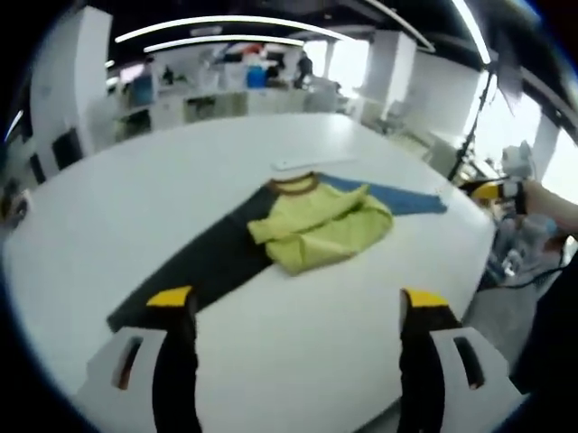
<question>Now find how far the surface at (437, 114) is from the surface at (458, 194). In mm, please.</question>
<answer>4001</answer>
<question>Find the depth of the surface at (437, 114). In mm, please.</question>
<answer>2989</answer>
<question>Find the depth of the surface at (263, 142). In mm, please.</question>
<answer>672</answer>
<question>Of the surface at (190, 132) and the surface at (312, 183), which is a longer way from the camera?</question>
<answer>surface at (190, 132)</answer>
<question>Out of the surface at (281, 152) and the surface at (340, 367), which is closer in?</question>
<answer>surface at (340, 367)</answer>
<question>I'd like to know the distance between the surface at (281, 152) and the surface at (263, 142). In mm, please.</question>
<answer>106</answer>
<question>Less than 300 millimetres from the camera: is that where the surface at (458, 194) is?</question>
<answer>No</answer>
<question>Measure the surface at (340, 367) to the surface at (190, 132), straight line. In mm, please.</question>
<answer>938</answer>
